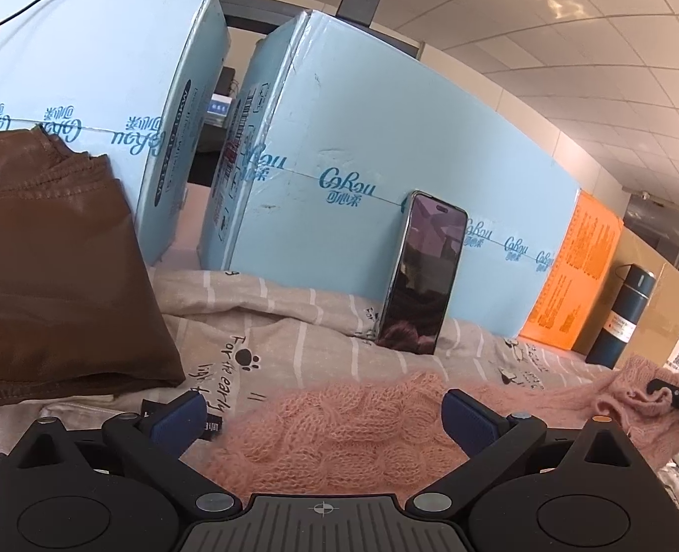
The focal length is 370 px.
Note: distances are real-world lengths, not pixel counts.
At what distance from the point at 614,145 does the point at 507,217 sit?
4.927m

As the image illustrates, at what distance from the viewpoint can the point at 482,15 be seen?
244.4 cm

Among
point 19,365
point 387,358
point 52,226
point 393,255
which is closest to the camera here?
point 19,365

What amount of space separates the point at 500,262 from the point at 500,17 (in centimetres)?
310.6

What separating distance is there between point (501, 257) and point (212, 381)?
1.232 ft

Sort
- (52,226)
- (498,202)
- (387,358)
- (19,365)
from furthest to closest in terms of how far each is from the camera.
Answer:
(498,202) → (387,358) → (52,226) → (19,365)

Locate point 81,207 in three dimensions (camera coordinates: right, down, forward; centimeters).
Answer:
(-18.2, -5.2, 21.5)

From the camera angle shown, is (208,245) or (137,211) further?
(208,245)

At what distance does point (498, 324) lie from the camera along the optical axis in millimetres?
491

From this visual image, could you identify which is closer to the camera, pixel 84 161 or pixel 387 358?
pixel 84 161

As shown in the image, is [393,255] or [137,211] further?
[393,255]

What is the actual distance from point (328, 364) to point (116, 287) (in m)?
0.163

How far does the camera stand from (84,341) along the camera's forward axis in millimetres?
137

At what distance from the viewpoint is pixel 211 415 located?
178mm

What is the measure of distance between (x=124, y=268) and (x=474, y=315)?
0.402 m

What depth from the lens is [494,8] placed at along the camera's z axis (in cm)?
223.6

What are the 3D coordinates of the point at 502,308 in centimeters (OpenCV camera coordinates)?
(22.7, 4.2, 48.0)

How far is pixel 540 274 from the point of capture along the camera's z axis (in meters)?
0.495

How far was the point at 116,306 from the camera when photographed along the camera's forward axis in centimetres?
17.3

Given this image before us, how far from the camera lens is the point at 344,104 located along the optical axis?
284 millimetres

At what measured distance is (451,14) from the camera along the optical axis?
104.94 inches

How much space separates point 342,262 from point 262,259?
7.6 cm

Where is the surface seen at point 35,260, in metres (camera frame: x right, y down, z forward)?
(-0.171, -0.013, 0.157)
